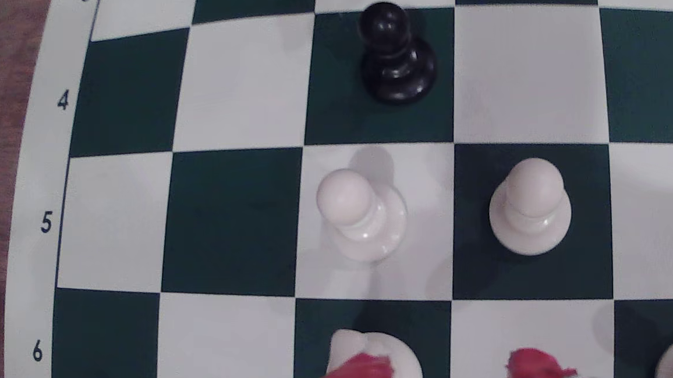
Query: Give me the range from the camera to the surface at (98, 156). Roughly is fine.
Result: 19 cm
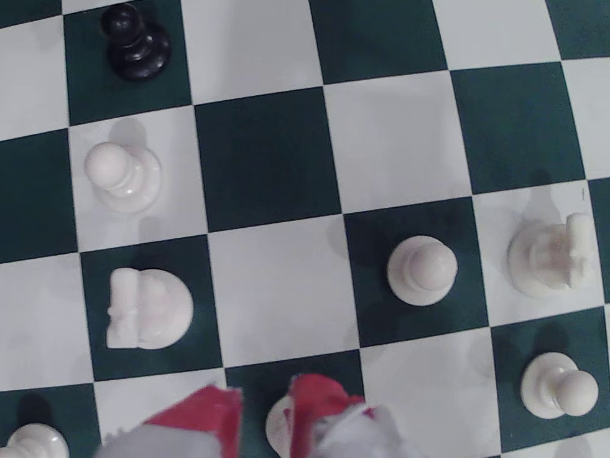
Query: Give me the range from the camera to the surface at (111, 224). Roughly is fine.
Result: 21 cm
